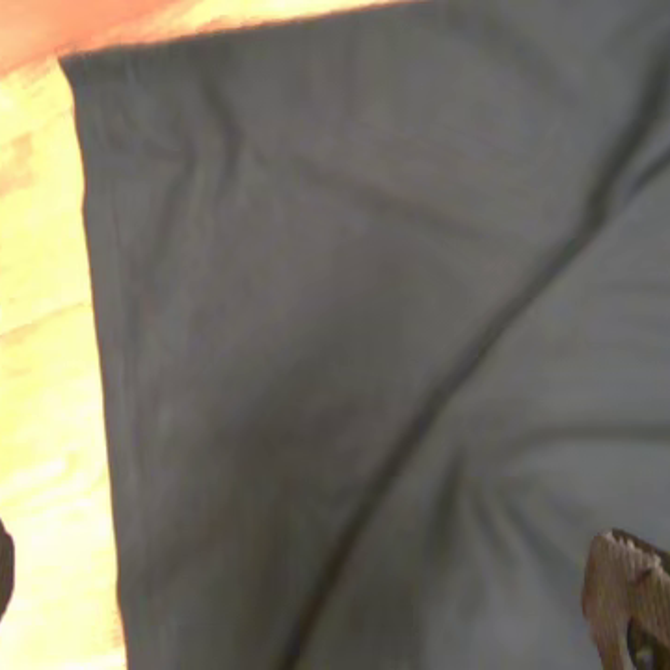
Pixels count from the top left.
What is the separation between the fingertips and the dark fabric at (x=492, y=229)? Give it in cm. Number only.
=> 28.1
